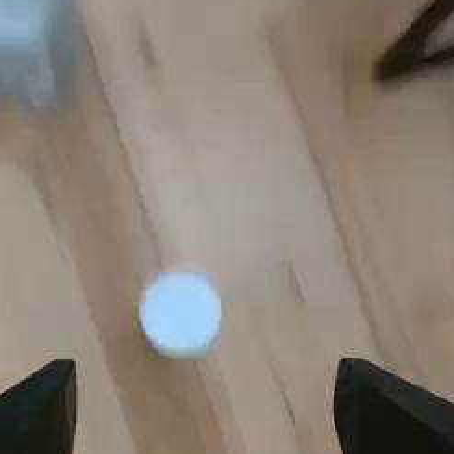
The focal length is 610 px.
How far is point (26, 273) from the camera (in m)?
0.25
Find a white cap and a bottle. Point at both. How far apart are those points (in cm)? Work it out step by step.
White cap: at (180, 301), depth ≈ 19.3 cm
Bottle: at (8, 8), depth ≈ 19.0 cm
Offset in the image plane ≈ 10.7 cm
Depth offset = 19.3 - 19.0 = 0.3 cm
Straight-line distance = sqrt(offset in the image plane^2 + depth offset^2) = sqrt(10.7^2 + 0.3^2) = 10.7 cm
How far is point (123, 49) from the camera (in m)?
0.27
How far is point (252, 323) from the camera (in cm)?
25.7
